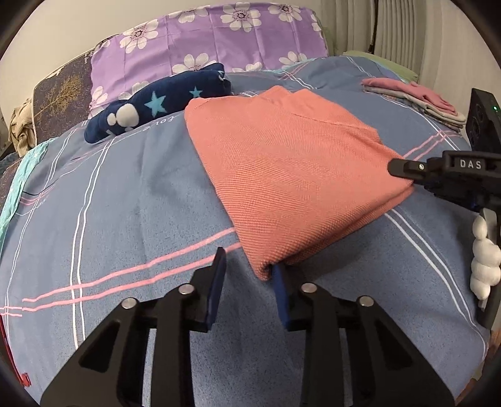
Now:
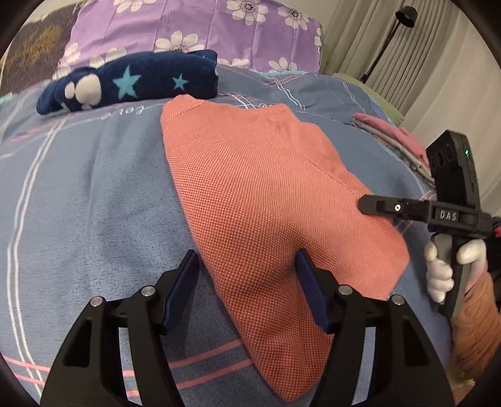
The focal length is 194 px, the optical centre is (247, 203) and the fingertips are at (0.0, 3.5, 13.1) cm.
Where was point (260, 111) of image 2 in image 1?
[259, 95]
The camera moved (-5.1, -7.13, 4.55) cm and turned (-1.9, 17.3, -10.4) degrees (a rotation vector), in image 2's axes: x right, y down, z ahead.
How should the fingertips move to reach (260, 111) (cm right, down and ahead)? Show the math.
Match in image 1: (259, 95)
Lens distortion: too large to triangulate
Estimated depth ≈ 24.1 cm
Right of the camera ≈ 1.7 cm
Down from the camera ≈ -12.5 cm
Offset = (right, down, depth) − fingertips = (1.7, -12.5, 24.1) − (0.0, 3.5, 13.1) = (1.7, -16.0, 11.0) cm
If I closed now, would that point be between the fingertips? no
